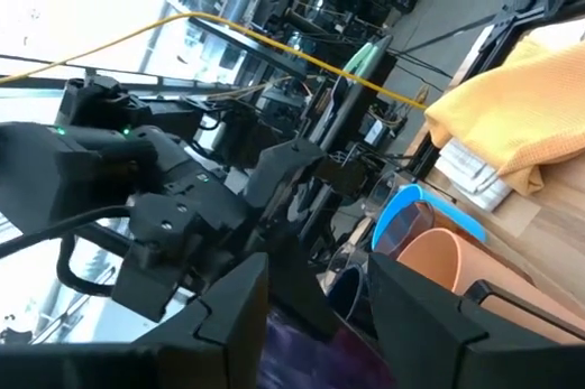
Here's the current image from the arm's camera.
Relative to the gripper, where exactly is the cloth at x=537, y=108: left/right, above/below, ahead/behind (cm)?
28.6 to the right, 1.3 up, 34.4 forward
